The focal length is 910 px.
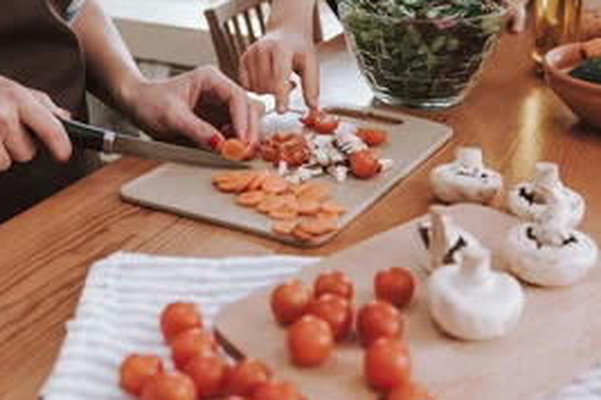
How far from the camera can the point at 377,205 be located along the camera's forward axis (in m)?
0.94

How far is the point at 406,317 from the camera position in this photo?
72 centimetres

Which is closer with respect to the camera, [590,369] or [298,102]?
[590,369]

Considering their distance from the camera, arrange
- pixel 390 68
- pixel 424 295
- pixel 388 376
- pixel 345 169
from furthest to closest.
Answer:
pixel 390 68
pixel 345 169
pixel 424 295
pixel 388 376

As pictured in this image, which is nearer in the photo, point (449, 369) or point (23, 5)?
point (449, 369)

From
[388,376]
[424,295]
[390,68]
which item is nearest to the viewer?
[388,376]

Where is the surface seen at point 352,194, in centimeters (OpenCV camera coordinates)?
(5, -1, 95)

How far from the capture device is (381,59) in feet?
3.83

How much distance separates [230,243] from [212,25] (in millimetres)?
767

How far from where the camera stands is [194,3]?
263 cm

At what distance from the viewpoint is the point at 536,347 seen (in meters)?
0.68

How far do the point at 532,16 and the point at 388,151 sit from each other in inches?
28.6

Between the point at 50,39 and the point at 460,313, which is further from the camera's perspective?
the point at 50,39

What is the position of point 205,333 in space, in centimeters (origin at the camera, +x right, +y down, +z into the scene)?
(-7, 10, 69)

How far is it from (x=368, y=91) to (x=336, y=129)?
204 millimetres

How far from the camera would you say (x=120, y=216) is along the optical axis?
92 cm

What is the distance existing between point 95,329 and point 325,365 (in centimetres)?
19

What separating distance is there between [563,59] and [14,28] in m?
0.68

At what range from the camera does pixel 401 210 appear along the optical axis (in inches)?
36.8

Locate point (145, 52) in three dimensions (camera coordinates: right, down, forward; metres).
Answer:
(-0.43, -0.41, 2.52)

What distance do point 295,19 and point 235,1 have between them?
290 millimetres

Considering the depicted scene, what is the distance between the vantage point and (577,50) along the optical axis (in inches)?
46.0

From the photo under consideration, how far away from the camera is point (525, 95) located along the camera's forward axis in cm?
126
